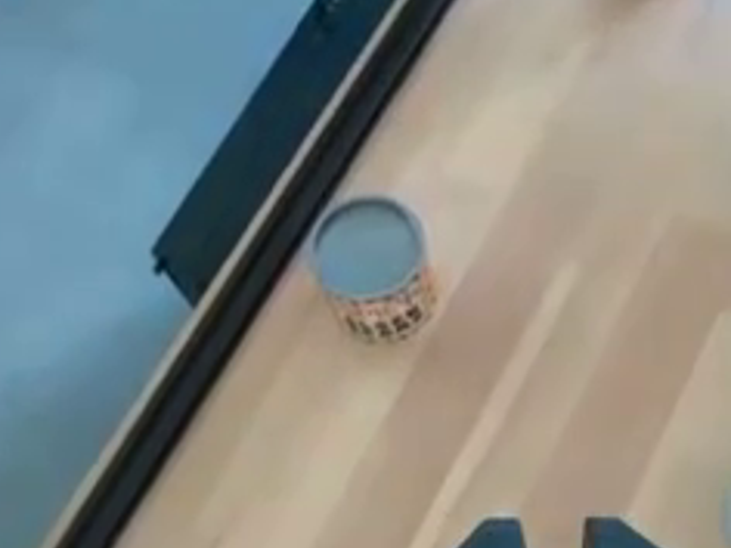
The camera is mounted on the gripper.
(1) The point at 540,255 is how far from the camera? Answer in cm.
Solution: around 59 centimetres
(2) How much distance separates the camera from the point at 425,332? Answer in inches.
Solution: around 23 inches
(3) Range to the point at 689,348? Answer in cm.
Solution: around 55 centimetres
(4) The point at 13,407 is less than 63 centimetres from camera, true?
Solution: no
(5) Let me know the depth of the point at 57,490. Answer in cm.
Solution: around 145 centimetres
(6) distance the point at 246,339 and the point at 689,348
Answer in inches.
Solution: around 10 inches
